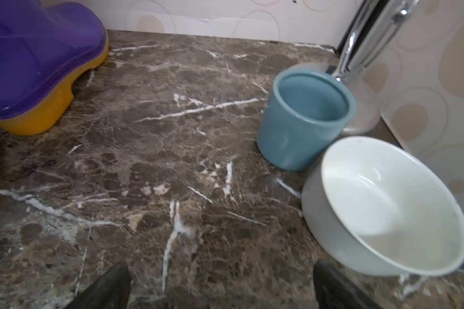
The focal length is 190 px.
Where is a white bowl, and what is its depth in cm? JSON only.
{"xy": [385, 218], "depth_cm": 18.2}
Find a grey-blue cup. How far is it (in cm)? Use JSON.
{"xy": [311, 108], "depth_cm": 20.7}
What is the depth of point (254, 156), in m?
0.22
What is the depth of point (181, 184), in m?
0.19
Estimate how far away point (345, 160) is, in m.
0.18
